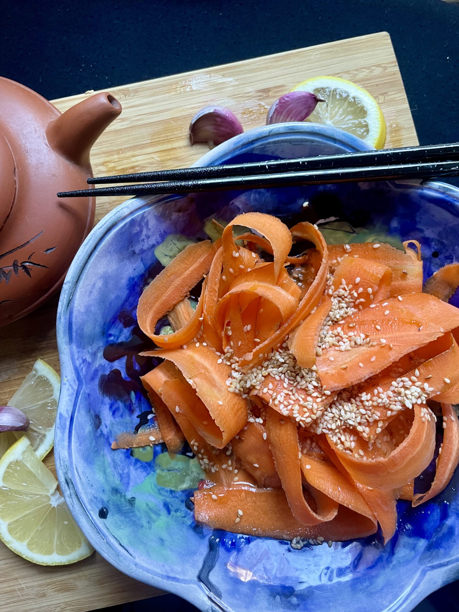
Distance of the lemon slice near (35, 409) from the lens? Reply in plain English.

The camera is separated from the lemon slice near (35, 409) by 0.343 metres.

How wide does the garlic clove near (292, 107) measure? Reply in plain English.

The physical width of the garlic clove near (292, 107) comes out to 0.017 metres.

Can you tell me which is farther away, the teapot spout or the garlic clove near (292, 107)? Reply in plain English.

Measured from the camera, the farther of the teapot spout and the garlic clove near (292, 107) is the garlic clove.

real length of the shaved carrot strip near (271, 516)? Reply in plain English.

In the real world, the longest dimension of the shaved carrot strip near (271, 516) is about 0.097 metres.

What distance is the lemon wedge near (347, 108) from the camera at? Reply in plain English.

From the viewpoint of this photo, the lemon wedge near (347, 108) is 0.345 metres away.

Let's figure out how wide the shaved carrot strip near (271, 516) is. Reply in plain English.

The shaved carrot strip near (271, 516) measures 0.026 metres across.

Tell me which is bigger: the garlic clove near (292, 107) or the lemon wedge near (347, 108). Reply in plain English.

Looking at the garlic clove near (292, 107) and the lemon wedge near (347, 108), the one that is larger in reality is the lemon wedge.

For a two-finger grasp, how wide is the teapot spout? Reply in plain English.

From the image, the width of the teapot spout is estimated at 0.021 metres.

